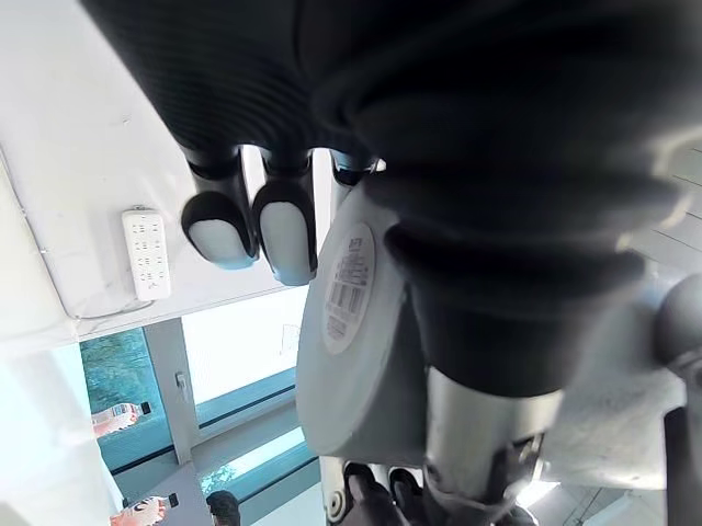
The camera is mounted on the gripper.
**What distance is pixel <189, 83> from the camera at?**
It's 6.7cm away.

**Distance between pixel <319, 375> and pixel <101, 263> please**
Around 82.9cm, point to point.

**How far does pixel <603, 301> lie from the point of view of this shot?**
About 5.8cm.

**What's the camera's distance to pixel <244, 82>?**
Pixel <244, 82> sits about 6.7cm away.

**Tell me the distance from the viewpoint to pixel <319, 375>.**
Pixel <319, 375> sits about 11.3cm away.

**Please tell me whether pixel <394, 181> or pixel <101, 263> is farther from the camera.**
pixel <101, 263>

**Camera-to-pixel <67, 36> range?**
Pixel <67, 36> sits about 49.0cm away.

